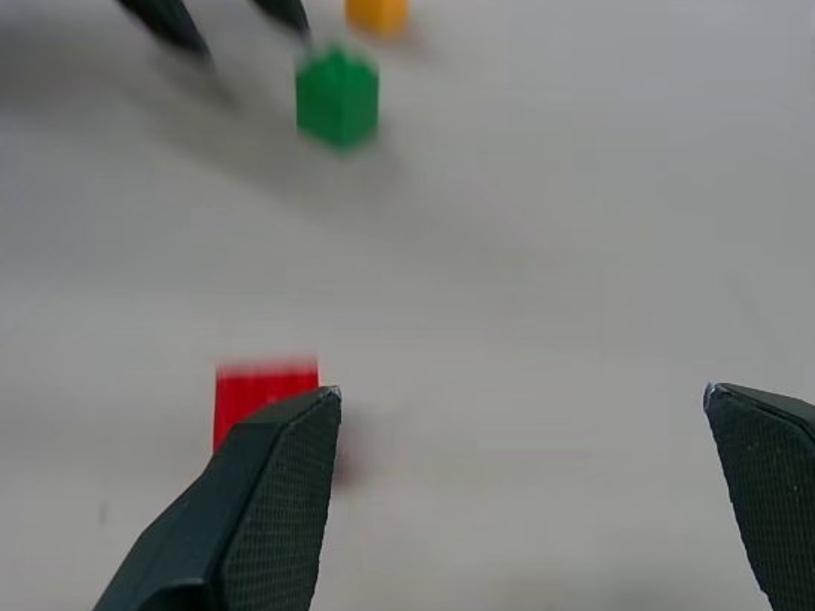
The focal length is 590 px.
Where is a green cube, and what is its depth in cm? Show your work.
Pixel: (335, 85)
Opposite edges: (337, 48), (337, 146)
Apparent span = 146 - 48 = 98 px
True span ≈ 4.8 cm
Distance = focal length × true span / apparent span = 590 × 4.8 / 98 = 28.9 cm
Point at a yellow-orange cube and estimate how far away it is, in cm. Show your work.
Pixel: (376, 5)
Opposite edges: (346, 8), (407, 8)
Apparent span = 407 - 346 = 61 px
True span ≈ 4.0 cm
Distance = focal length × true span / apparent span = 590 × 4.0 / 61 = 38.7 cm
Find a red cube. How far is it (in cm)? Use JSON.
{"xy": [249, 385], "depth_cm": 16.9}
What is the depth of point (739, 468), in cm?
9.1
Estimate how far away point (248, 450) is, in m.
0.07
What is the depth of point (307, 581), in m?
0.08
